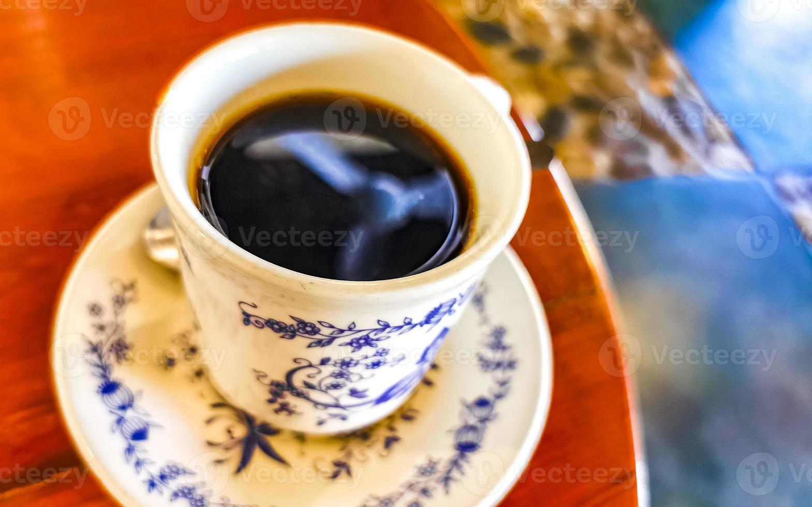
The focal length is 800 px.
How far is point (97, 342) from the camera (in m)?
0.206
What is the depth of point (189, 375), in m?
0.212
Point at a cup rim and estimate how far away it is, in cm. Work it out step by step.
Location: (347, 286)
Endpoints: (153, 157), (523, 212)
Size in pixels = √((523 − 153)² + (212 − 157)²) = 374 px
Physical size ≈ 7.6 cm
Distance from the camera = focal length × physical size / size in pixels = 800 × 7.6 / 374 = 16.3 cm
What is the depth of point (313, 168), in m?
0.224
